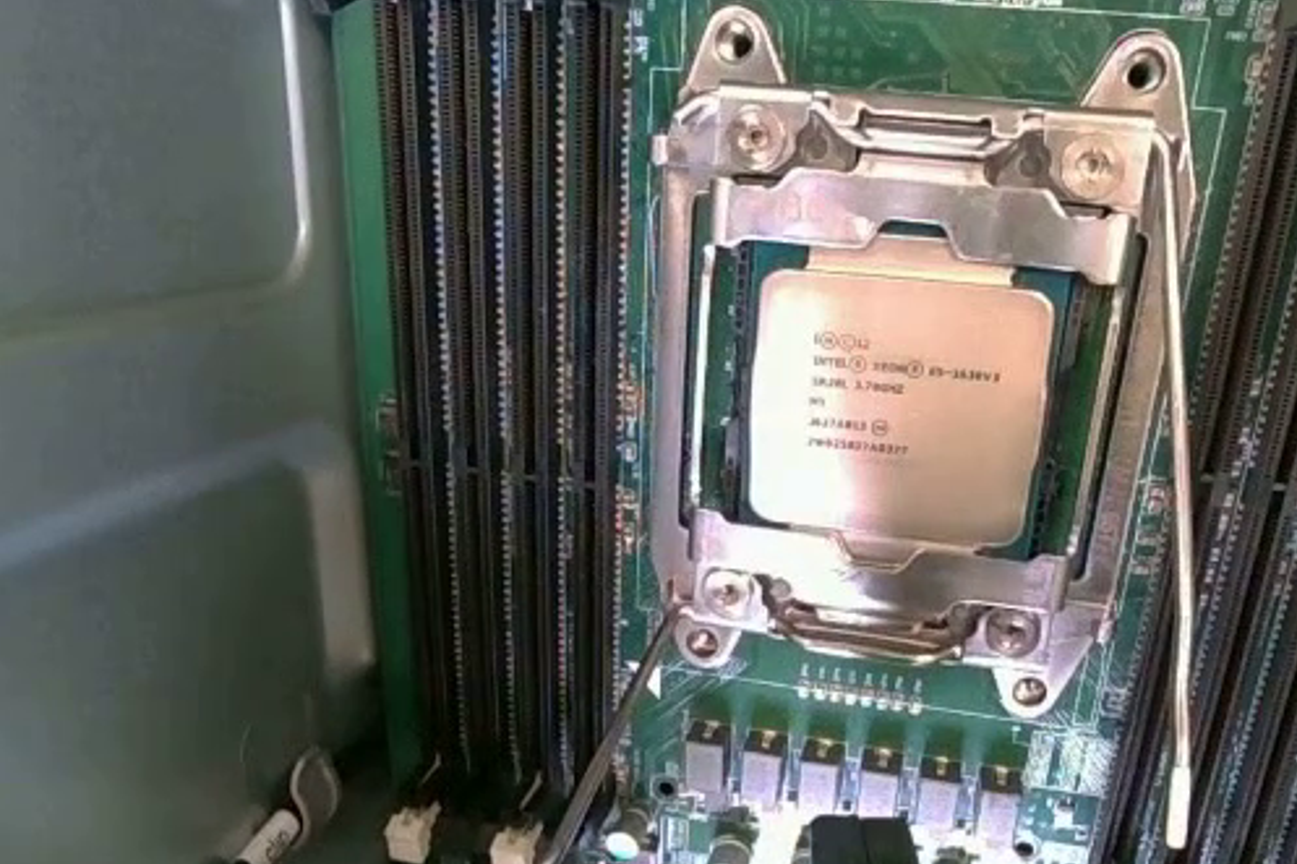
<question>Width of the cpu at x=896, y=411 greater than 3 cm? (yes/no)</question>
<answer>Yes</answer>
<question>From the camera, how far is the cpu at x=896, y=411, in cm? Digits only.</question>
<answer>15.3</answer>
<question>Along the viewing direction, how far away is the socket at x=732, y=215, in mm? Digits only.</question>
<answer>147</answer>
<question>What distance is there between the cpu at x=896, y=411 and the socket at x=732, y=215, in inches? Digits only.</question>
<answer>1.5</answer>
